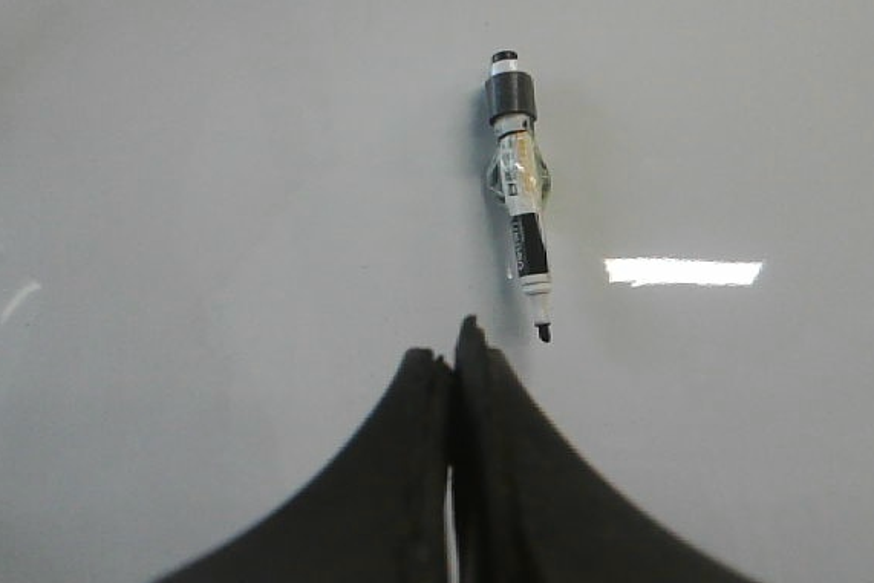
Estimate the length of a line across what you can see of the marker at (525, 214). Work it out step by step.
Physical size ≈ 13.8 cm
Edges: (496, 53), (549, 342)
Size in pixels = √((549 - 496)² + (342 - 53)²) = 294 px
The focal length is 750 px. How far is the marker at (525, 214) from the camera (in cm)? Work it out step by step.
Distance from the camera = focal length · physical size / size in pixels = 750 · 13.8 / 294 = 35.2 cm
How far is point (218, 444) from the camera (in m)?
0.356
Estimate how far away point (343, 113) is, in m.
0.377
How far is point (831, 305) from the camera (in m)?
0.363
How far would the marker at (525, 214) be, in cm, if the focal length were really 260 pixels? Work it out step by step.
Distance from the camera = focal length · physical size / size in pixels = 260 · 13.8 / 294 = 12.2 cm
